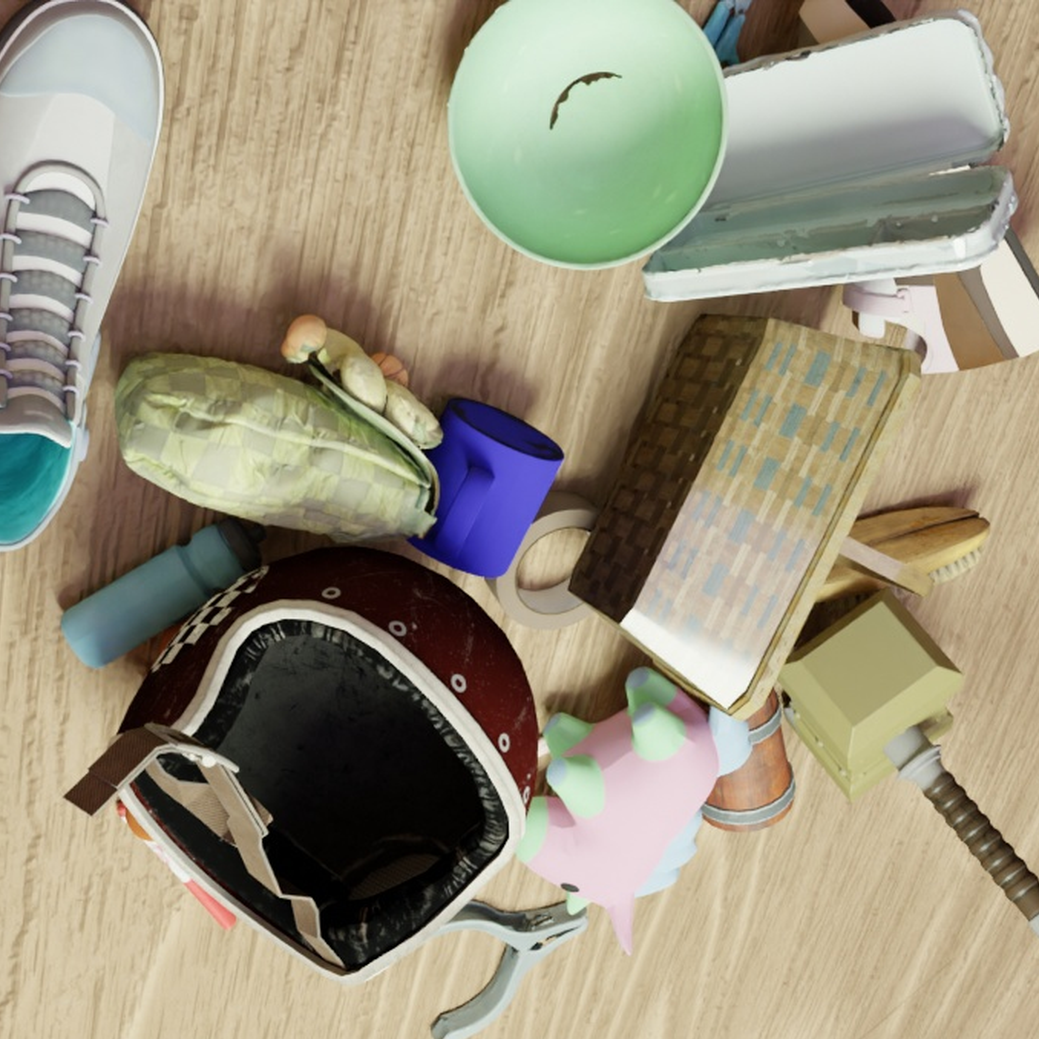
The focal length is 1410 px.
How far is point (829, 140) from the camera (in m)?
0.730
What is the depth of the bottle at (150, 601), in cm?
84.5
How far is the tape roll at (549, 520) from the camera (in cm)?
95.5
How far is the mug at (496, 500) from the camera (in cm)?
85.7
